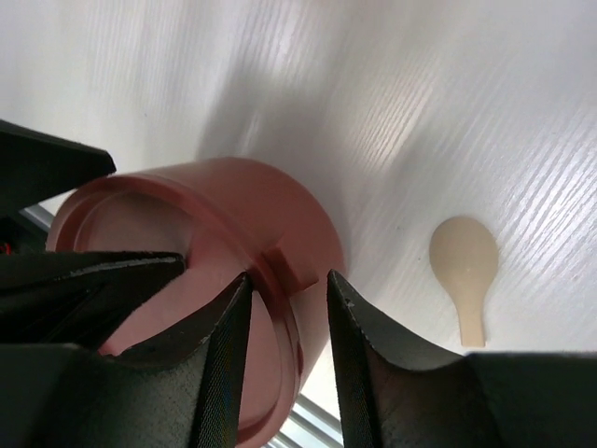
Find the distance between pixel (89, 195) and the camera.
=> 6.4 inches
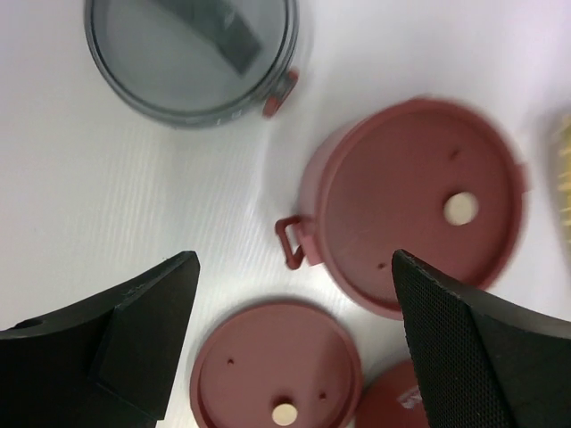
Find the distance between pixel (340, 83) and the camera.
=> 10.8 inches
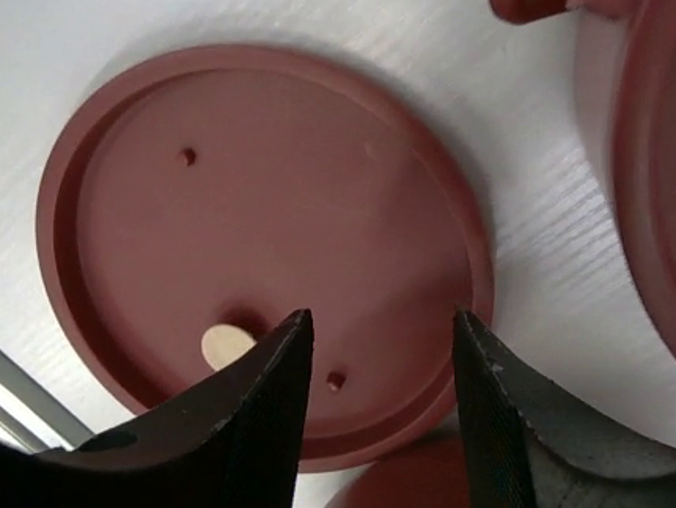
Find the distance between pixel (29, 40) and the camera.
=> 7.4 inches
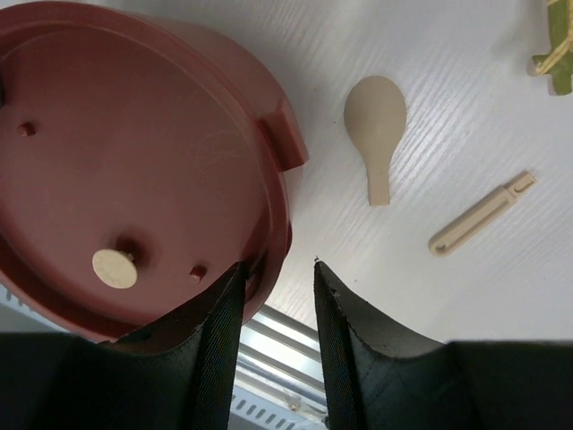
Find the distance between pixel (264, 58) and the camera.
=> 7.7 inches
